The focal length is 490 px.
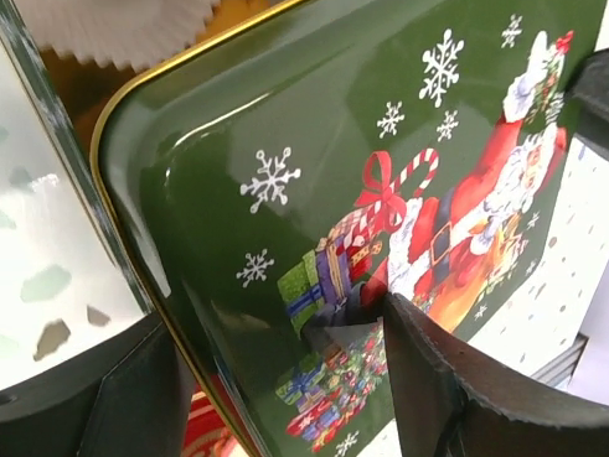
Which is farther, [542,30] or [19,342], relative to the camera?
[19,342]

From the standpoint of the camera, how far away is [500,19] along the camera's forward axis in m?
0.120

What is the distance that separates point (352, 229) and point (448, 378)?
4.7cm

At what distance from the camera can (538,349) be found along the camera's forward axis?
0.623 m

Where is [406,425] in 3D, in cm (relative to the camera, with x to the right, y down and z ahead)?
(2.4, 4.6, 11.2)

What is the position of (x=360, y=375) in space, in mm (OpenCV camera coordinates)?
(18, 47, 156)

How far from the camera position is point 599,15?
15.6 cm

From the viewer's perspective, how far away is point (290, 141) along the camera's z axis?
0.095 m

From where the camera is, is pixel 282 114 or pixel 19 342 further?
pixel 19 342

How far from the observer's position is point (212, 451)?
29.8 cm

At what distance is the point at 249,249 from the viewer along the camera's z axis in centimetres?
10.1

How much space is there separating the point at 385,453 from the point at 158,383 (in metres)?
0.420

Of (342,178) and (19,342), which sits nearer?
(342,178)

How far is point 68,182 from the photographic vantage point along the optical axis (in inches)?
7.27

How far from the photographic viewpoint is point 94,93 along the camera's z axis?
0.171 metres

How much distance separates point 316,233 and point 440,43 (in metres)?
0.053

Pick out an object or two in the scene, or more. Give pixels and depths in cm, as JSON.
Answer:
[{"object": "Santa lid", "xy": [409, 155], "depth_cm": 12.2}]
